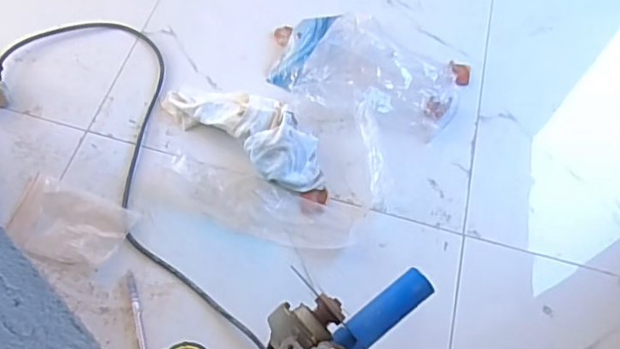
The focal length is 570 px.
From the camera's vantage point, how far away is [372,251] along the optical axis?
825mm

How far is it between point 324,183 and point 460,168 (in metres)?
0.222

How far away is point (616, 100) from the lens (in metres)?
1.029

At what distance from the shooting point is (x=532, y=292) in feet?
2.695

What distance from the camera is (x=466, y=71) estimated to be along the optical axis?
101.7 centimetres

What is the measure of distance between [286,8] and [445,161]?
1.361 feet

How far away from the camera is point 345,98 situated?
3.012 ft

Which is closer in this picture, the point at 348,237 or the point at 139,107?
the point at 348,237

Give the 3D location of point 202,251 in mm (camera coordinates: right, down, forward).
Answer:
(-155, 110, 795)

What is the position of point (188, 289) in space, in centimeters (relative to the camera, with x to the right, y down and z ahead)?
(-16.9, 15.8, 76.3)

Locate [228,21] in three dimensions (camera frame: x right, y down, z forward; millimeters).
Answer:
(-153, -281, 1032)

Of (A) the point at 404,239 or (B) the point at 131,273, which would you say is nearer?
(B) the point at 131,273

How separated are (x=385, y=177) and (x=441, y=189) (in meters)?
0.089

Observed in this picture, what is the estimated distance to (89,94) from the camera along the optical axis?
2.994ft

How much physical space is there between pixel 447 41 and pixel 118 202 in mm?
646

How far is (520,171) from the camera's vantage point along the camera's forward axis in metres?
0.925

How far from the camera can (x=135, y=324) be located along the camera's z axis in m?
0.728

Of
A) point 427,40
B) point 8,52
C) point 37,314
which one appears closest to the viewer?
point 37,314

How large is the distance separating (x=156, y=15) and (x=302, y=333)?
738mm

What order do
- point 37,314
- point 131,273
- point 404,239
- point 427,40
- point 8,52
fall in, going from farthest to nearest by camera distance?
point 427,40 → point 8,52 → point 404,239 → point 131,273 → point 37,314

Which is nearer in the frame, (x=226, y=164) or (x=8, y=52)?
(x=226, y=164)

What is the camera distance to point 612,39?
110.4 centimetres

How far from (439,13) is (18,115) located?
0.770 metres
